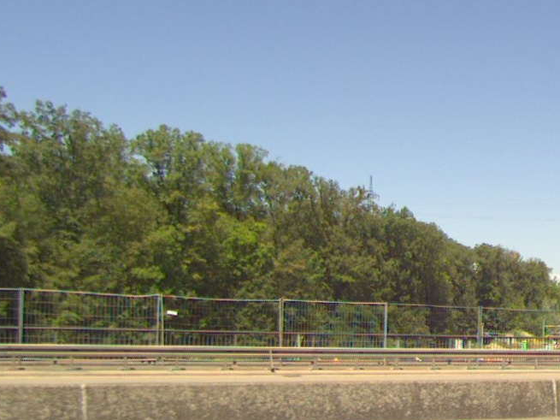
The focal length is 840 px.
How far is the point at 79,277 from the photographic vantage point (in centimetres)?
8293

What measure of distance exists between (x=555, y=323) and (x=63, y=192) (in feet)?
214

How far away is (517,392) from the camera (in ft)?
30.1

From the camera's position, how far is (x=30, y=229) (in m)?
85.9

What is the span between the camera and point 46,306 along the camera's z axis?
78753 mm

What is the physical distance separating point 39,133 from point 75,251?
38.0 feet

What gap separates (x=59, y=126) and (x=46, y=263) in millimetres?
13812

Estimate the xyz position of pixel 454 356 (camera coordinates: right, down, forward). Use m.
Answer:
(6.04, 4.85, 28.81)

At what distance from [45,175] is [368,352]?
63045 mm

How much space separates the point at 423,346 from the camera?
26.5m

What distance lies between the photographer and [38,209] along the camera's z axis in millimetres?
86687

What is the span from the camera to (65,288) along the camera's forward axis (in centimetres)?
7858

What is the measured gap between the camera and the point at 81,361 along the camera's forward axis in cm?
2450

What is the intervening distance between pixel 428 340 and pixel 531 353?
3.97 m

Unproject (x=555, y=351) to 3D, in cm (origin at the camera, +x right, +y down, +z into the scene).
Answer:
(988, 483, 2911)

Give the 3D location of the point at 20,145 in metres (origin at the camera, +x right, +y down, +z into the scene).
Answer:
(-23.55, -5.34, 89.56)

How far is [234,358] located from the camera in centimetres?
2645
